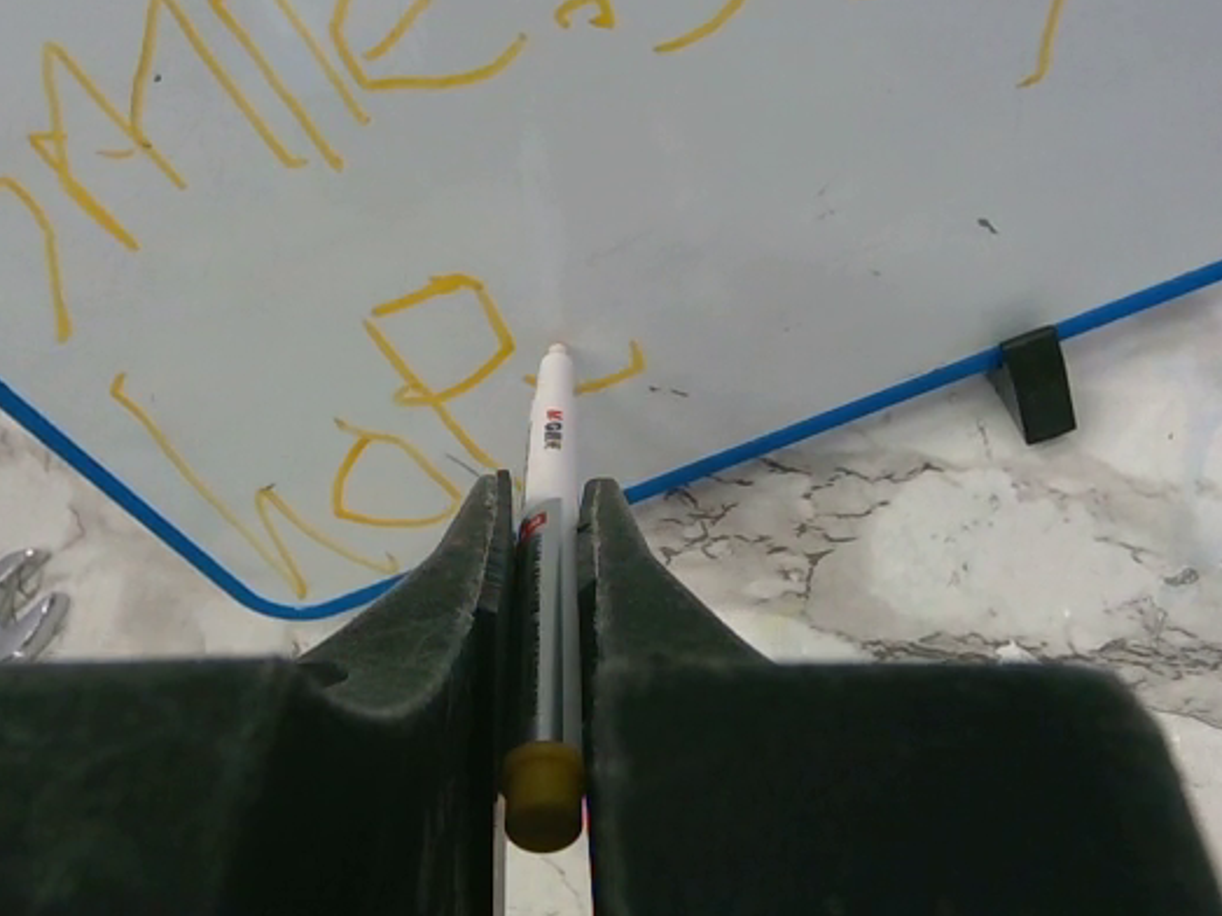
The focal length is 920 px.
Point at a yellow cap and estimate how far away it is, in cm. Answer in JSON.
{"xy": [540, 772], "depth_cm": 8.8}
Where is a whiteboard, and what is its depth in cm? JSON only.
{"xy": [260, 127], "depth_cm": 18.2}
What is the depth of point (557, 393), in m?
0.187
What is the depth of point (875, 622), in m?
0.237
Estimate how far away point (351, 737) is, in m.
0.045
